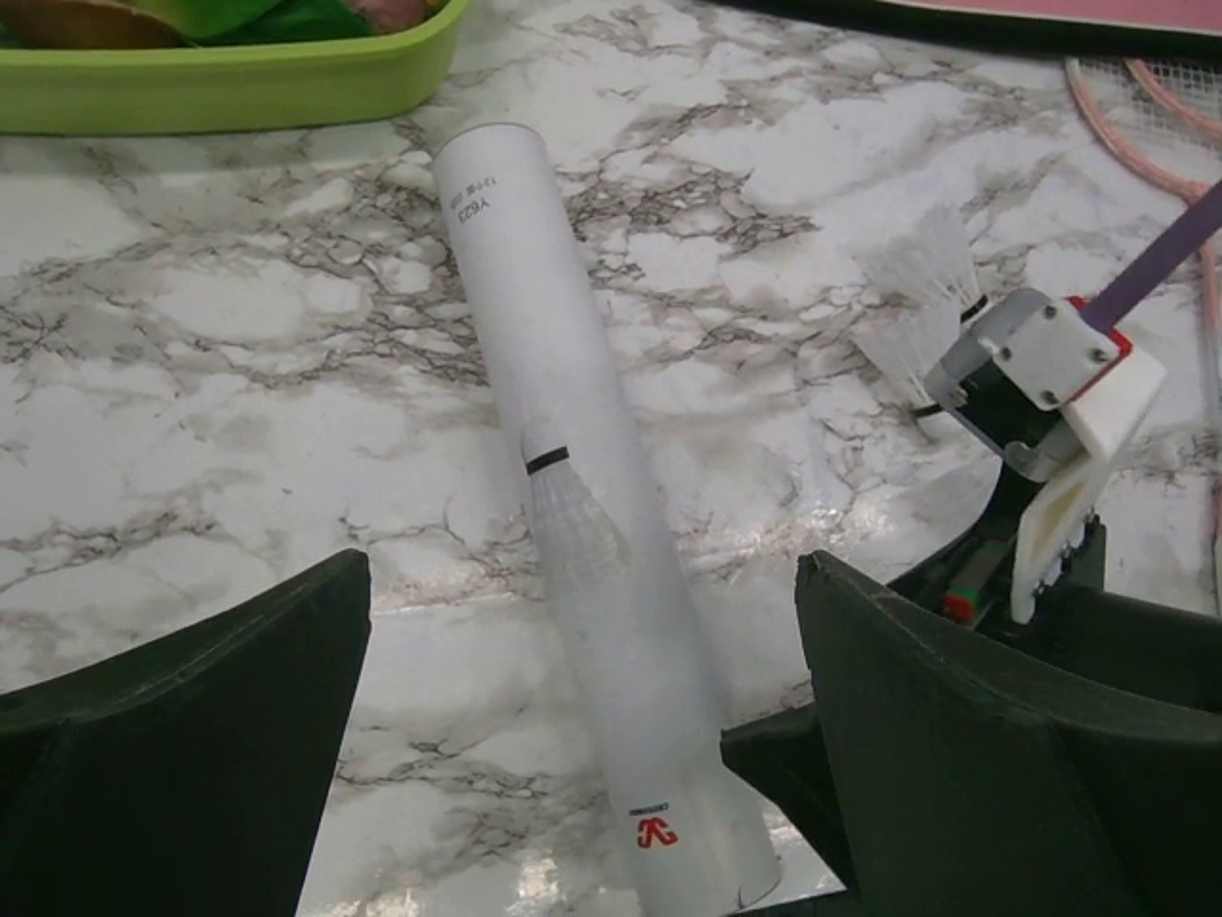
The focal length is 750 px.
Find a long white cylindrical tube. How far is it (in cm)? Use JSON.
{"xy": [690, 820], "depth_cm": 31.4}
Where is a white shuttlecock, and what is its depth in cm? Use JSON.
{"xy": [927, 266], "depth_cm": 45.2}
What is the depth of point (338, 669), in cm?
12.9
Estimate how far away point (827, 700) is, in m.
0.129
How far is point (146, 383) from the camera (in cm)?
39.6
